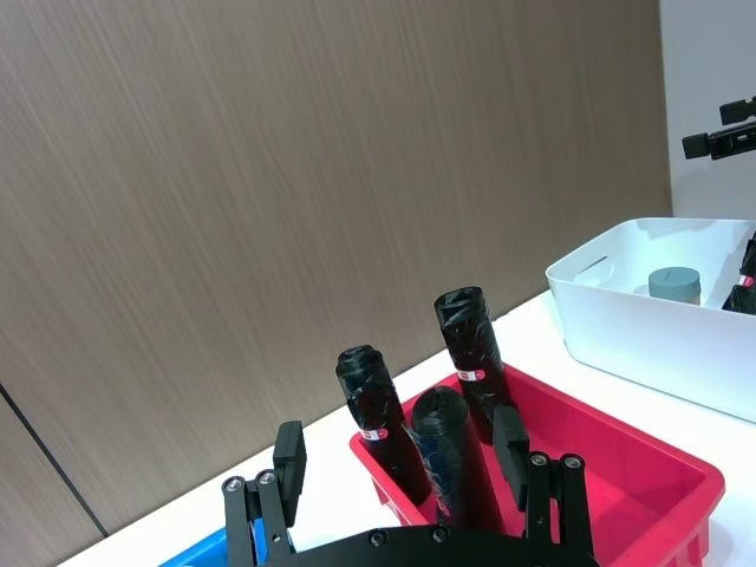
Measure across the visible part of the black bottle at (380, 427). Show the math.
Physical span: about 3.8 cm
Edges: (362, 434), (403, 419)
Apparent span = sqrt((403 - 362)^2 + (434 - 419)^2) = 44 px
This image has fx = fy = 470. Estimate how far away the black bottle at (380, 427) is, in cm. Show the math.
Distance = focal length * physical span / apparent span = 470 * 3.8 / 44 = 40.6 cm
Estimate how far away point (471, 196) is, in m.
0.656
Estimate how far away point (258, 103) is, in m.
0.508
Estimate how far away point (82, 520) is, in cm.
50.4
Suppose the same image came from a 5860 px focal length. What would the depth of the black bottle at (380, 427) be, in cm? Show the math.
Distance = focal length * physical span / apparent span = 5860 * 3.8 / 44 = 506.1 cm
